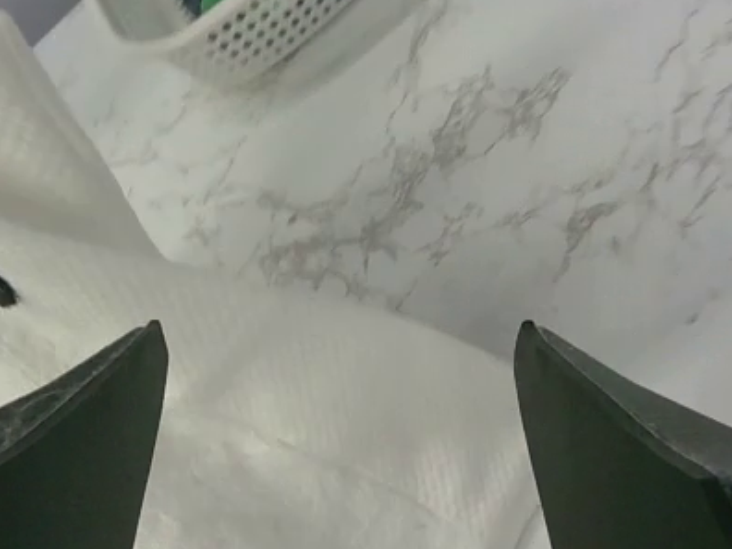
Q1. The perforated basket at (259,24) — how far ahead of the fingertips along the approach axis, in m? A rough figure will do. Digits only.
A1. 0.34

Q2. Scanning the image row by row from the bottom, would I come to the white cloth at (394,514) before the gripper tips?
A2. Yes

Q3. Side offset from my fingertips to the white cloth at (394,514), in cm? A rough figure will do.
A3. right by 2

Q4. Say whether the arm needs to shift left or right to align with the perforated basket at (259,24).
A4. left

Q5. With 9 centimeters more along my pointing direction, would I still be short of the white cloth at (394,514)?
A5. No

